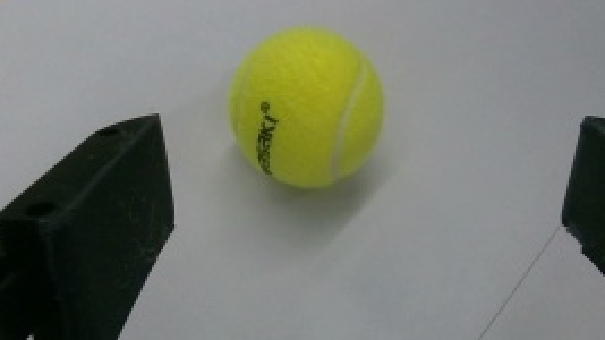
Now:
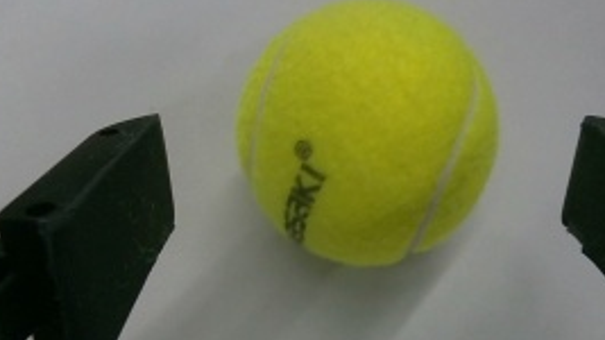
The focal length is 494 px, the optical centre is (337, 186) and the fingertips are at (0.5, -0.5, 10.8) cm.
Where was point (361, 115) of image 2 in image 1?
[294, 85]
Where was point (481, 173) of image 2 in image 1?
[368, 120]
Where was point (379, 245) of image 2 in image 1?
[312, 164]
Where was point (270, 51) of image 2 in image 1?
[245, 59]
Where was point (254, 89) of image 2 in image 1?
[238, 80]
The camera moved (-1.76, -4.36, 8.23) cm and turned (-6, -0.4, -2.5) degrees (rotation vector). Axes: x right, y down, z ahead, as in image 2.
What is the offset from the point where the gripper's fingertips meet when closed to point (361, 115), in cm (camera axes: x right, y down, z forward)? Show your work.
Same point in image 1: (294, 85)
Lens distortion: small
Without the rotation = (294, 85) rotated by (6, 0.4, 2.5) degrees = (302, 28)
Parallax in y = 28 - 115 = -87 px
Pixels from centre = 28 - 186 = -158 px
Depth = (focal length * move down - pixels from centre * move ahead) / parallax = (494 * (-4.36) - (-158) * 8.23) / (-87) = (-2153.84 - (-1300.34)) / (-87) = -853.5 / (-87) = 9.8 cm
Right of the camera = (x - centre x) * depth / focal length = (361 - 337) * 9.8 / 494 = 0.5 cm
Down from the camera = (y - centre y) * depth / focal length = (115 - 186) * 9.8 / 494 = -1.4 cm
From the fingertips = (right, down, depth) - fingertips = (0.5, -1.4, 9.8) - (0.5, -0.5, 10.8) = (0.0, -0.9, -1.0) cm
Is that point where the fingertips would close? maybe
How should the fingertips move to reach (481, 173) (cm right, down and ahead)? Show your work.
Same point in image 1: (368, 120)
Lens distortion: small
Without the rotation = (368, 120) rotated by (6, 0.4, 2.5) degrees = (376, 68)
Parallax in x = 376 - 481 = -105 px
Pixels from centre = 376 - 337 = 39 px
Depth = (focal length * move right - pixels from centre * move ahead) / parallax = (494 * (-1.76) - 39 * 8.23) / (-105) = (-869.44 - 320.97) / (-105) = -1190.41 / (-105) = 11.3 cm
Right of the camera = (x - centre x) * depth / focal length = (481 - 337) * 11.3 / 494 = 3.3 cm
Down from the camera = (y - centre y) * depth / focal length = (173 - 186) * 11.3 / 494 = -0.3 cm
From the fingertips = (right, down, depth) - fingertips = (3.3, -0.3, 11.3) - (0.5, -0.5, 10.8) = (2.8, 0.2, 0.5) cm
Is that point where the fingertips would close? maybe
